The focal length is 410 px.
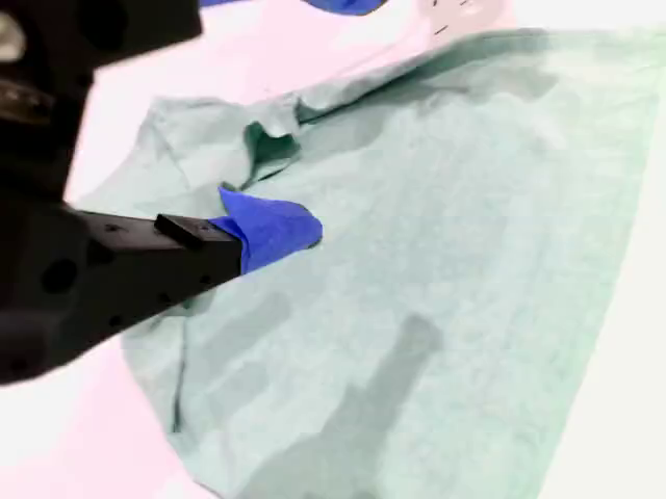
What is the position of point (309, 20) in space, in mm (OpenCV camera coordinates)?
(-17, -151, 261)

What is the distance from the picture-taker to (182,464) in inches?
5.60

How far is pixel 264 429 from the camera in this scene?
0.136m

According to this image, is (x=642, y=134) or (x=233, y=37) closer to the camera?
(x=642, y=134)

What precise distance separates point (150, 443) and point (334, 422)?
0.249 feet

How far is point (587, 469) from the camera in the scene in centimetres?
9.6

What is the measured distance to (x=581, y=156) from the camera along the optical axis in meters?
0.136

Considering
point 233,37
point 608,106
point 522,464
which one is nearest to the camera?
point 522,464

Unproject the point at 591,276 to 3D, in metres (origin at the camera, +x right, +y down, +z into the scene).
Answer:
(0.073, 0.006, 0.117)

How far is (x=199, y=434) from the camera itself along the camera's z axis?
146 mm

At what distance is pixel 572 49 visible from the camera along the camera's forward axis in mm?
157

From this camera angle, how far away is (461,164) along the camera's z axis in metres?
0.153

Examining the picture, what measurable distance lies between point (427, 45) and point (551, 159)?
0.096 meters

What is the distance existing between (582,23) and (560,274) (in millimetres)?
110

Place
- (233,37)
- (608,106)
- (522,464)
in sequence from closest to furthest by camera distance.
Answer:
(522,464) < (608,106) < (233,37)

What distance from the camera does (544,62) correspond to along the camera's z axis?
0.159 meters

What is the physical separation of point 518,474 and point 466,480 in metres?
0.013

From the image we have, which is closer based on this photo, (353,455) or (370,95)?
(353,455)

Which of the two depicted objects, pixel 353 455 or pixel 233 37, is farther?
pixel 233 37

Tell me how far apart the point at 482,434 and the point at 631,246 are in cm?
6.8

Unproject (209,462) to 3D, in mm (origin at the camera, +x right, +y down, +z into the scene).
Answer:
(-43, 70, 139)

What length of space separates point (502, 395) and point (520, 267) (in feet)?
0.129

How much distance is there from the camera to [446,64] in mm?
180
